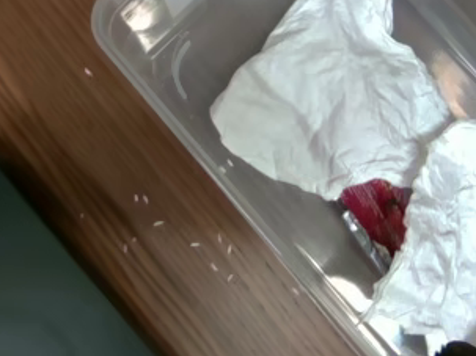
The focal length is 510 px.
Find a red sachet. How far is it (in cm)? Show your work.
Pixel: (376, 201)
Edges: (363, 226), (409, 191)
Span in the image = √((409 − 363)² + (226 − 191)²) = 58 px
Actual span ≈ 3.4 cm
Distance = focal length × actual span / span in the image = 510 × 3.4 / 58 = 29.9 cm
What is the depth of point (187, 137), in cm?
34.4
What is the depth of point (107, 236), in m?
0.352
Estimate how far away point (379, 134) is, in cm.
30.2
